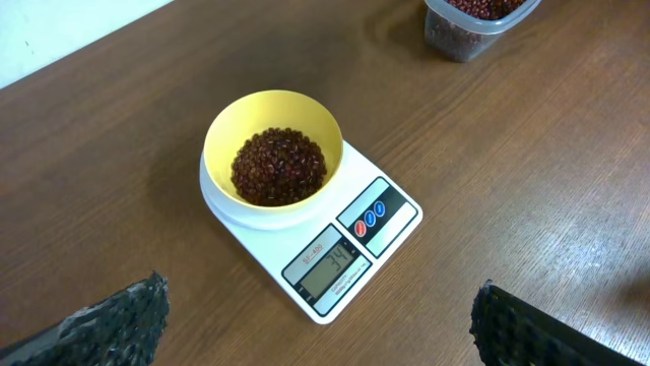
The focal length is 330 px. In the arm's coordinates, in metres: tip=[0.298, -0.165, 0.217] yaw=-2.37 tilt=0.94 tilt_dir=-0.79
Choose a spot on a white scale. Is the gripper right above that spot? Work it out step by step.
White scale: at (321, 247)
Going straight down, the gripper lands at: (325, 338)
Gap right in the picture ~ -0.005 m
Gap up in the picture ~ 0.077 m
Picture right, in the arm's axes = (cos(yaw), sin(yaw)) = (cos(-2.37), sin(-2.37)) = (-0.717, -0.697)
Picture up, in the arm's axes = (-sin(yaw), cos(yaw)) = (0.697, -0.717)
Move = gap right * picture right + gap up * picture up = -0.005 * (-0.717, -0.697) + 0.077 * (0.697, -0.717) = (0.057, -0.052) m
Goal = tip + move = (0.298, -0.165) + (0.057, -0.052) = (0.355, -0.217) m
Length of the move = sqrt(0.057**2 + (-0.052)**2) = 0.077 m
Lined up (within 0.02 m)? 0.077 >= 0.02, so no
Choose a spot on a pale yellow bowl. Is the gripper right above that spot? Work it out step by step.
Pale yellow bowl: at (271, 108)
Going straight down, the gripper lands at: (325, 338)
Gap right in the picture ~ -0.055 m
Gap up in the picture ~ 0.199 m
Picture right, in the arm's axes = (cos(yaw), sin(yaw)) = (cos(-2.37), sin(-2.37)) = (-0.717, -0.697)
Picture up, in the arm's axes = (-sin(yaw), cos(yaw)) = (0.697, -0.717)
Move = gap right * picture right + gap up * picture up = -0.055 * (-0.717, -0.697) + 0.199 * (0.697, -0.717) = (0.178, -0.104) m
Goal = tip + move = (0.298, -0.165) + (0.178, -0.104) = (0.476, -0.269) m
Length of the move = sqrt(0.178**2 + (-0.104)**2) = 0.206 m
Lined up (within 0.02 m)? 0.206 >= 0.02, so no
